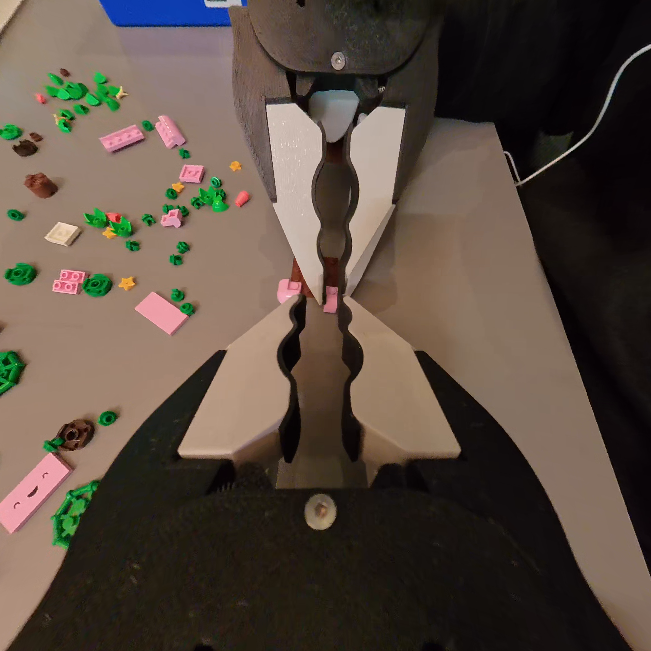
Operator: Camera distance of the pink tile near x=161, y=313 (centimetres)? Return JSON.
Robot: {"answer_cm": 17.7}
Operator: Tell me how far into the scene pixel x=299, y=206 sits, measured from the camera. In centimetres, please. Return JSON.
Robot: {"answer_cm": 14.1}
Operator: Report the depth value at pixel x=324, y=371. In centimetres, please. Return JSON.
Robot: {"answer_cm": 16.7}
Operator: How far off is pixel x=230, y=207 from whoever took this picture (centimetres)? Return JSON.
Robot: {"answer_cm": 21.7}
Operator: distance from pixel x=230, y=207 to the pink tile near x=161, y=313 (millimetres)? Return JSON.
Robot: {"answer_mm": 99}
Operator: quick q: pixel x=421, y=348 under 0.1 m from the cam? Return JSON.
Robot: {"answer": false}
